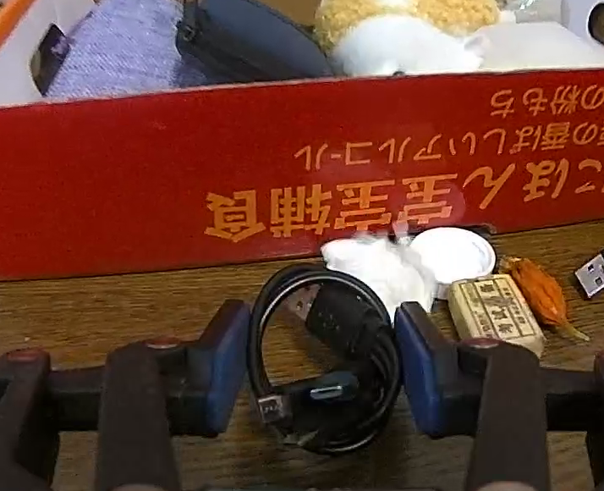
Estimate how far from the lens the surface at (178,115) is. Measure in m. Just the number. 0.181
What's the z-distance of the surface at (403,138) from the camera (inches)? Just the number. 7.8
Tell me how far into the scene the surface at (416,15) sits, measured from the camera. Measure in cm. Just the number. 29.2
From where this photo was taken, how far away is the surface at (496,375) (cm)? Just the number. 9.4
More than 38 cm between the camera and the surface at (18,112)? No
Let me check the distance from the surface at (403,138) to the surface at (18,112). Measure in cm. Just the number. 12.1
